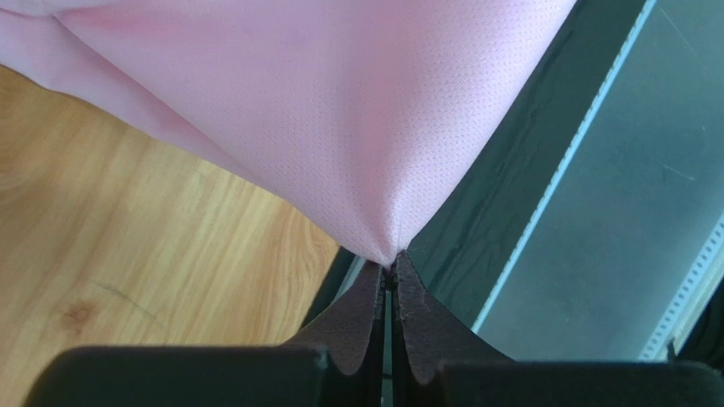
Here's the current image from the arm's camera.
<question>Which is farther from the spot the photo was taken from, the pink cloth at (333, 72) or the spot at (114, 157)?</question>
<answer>The spot at (114, 157).</answer>
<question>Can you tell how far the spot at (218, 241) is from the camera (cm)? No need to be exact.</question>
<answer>About 25 centimeters.</answer>
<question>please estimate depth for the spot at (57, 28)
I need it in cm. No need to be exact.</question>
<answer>About 18 centimeters.</answer>
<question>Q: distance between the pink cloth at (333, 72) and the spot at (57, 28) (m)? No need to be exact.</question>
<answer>About 0.12 meters.</answer>
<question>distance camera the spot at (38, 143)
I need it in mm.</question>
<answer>About 193 millimeters.</answer>
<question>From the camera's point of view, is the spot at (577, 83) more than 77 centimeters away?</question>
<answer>No.</answer>
